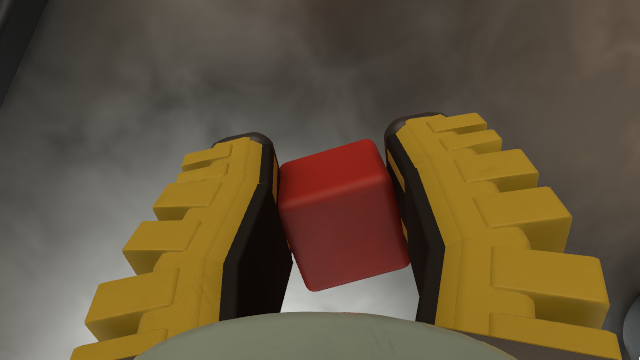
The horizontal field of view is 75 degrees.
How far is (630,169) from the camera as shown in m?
0.315

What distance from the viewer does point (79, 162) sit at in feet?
0.872

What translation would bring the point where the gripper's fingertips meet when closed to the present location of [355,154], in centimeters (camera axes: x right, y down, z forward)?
(0.5, -1.1, 0.4)

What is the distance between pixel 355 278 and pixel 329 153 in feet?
0.125

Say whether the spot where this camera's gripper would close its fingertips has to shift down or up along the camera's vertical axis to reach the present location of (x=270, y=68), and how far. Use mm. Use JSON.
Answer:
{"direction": "up", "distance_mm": 71}

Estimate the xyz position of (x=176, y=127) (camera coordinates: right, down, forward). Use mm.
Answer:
(-90, -33, 263)

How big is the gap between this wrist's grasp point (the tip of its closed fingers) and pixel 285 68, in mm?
157

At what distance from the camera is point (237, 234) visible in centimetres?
8.8

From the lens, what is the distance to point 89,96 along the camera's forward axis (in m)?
0.250

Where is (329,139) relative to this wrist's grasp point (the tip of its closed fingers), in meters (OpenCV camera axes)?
(0.001, -0.030, 0.160)

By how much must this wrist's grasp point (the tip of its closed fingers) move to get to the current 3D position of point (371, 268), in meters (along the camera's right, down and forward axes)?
(0.010, 0.022, 0.000)

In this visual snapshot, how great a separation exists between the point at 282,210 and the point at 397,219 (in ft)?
0.102

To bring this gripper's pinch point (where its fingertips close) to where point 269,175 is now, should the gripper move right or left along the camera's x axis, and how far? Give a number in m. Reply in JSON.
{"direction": "left", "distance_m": 0.018}

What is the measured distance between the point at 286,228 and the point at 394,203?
29 millimetres

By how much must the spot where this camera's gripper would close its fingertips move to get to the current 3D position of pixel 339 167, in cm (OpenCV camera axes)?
(0.1, -0.7, 0.0)

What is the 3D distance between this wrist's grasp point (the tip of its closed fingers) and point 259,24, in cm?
16.2

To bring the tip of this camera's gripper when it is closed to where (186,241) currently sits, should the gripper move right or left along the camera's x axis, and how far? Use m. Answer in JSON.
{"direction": "left", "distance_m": 0.032}

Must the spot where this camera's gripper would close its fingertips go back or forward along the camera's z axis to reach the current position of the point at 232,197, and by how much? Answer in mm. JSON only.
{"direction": "back", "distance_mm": 22}

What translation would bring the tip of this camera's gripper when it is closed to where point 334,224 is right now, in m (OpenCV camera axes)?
(-0.001, 0.009, -0.006)

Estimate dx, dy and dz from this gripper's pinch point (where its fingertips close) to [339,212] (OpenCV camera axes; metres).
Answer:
(0.000, 0.005, -0.008)
